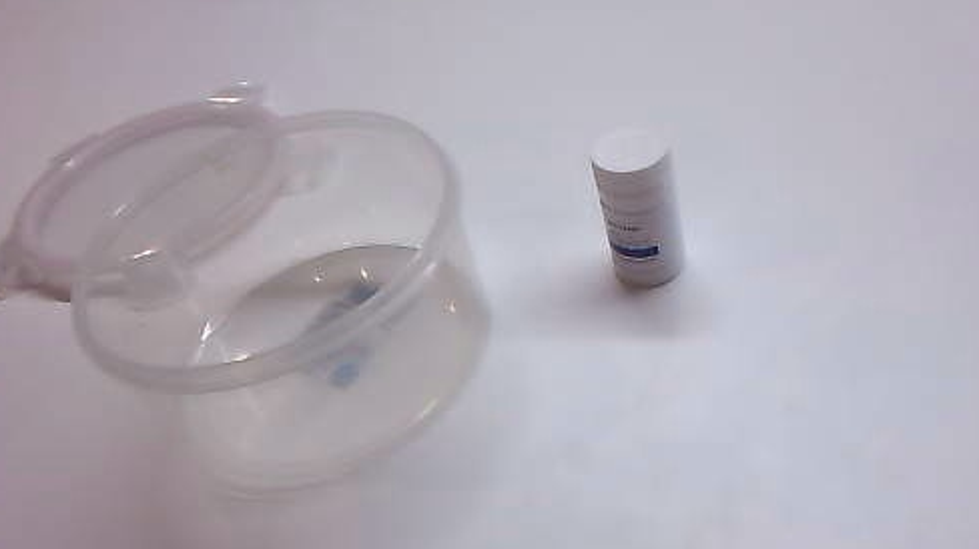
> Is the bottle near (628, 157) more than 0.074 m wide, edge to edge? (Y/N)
N
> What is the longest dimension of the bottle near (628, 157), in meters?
0.069
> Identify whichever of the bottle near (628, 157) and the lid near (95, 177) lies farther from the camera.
lid
